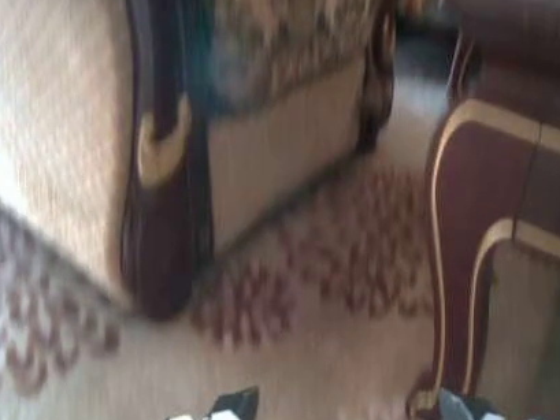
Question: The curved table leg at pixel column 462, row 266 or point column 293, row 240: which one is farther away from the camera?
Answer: point column 293, row 240

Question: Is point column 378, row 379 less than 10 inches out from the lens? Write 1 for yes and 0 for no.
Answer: 0

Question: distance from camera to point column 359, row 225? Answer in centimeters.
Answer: It's 109.0 centimeters away.

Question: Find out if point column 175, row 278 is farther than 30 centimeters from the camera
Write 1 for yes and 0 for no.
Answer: 1

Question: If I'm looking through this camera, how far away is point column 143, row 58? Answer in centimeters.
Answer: Its depth is about 70.2 centimeters.

